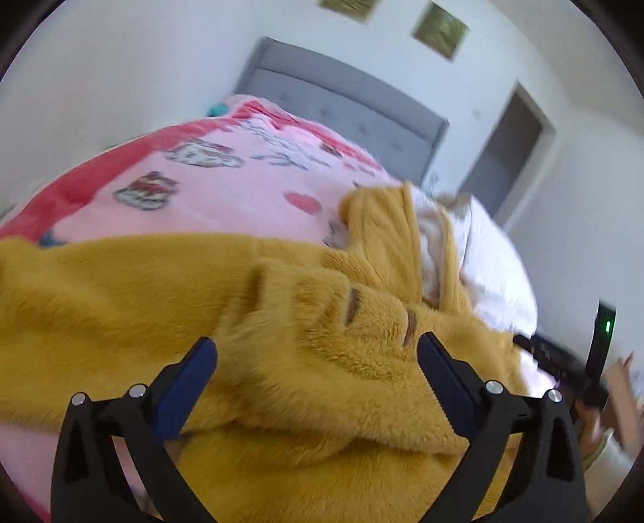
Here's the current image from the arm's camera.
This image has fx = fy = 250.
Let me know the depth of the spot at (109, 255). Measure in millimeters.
Its depth is about 176 millimeters.
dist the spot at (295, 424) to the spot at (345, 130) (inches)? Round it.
Looks like 69 inches.
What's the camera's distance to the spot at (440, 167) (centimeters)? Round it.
About 186 centimeters from the camera.
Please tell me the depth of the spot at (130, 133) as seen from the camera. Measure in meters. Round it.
Roughly 0.56 meters.
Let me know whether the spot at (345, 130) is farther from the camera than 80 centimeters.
yep
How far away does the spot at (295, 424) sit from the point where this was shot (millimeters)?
Its depth is about 140 millimeters.
